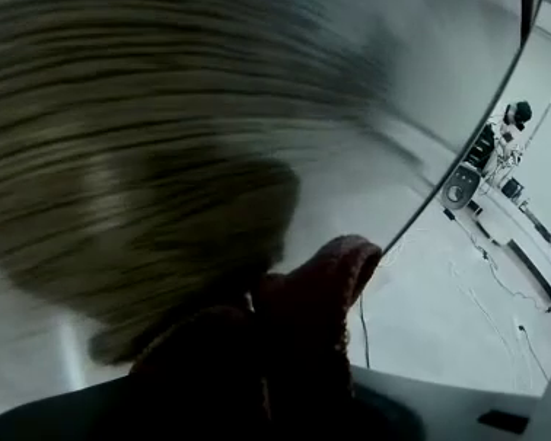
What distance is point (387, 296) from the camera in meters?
0.782

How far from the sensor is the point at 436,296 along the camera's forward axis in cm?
87.6

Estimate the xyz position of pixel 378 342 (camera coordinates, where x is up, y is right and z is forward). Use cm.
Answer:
(-38.2, 34.1, 61.6)

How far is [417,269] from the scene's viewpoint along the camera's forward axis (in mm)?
976

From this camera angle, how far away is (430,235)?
132.2 cm

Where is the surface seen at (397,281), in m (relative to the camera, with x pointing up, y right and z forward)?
(-0.247, 0.524, 0.865)

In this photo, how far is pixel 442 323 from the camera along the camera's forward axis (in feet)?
2.498

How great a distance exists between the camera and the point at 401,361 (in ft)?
1.915

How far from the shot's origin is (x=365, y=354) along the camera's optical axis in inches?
22.49

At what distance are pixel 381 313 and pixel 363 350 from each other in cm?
17.6

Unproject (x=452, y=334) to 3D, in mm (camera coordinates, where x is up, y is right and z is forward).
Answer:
(-449, 769, 735)

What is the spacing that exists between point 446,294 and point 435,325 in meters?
0.259

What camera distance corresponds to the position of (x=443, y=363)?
617 mm

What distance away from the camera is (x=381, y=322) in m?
0.681
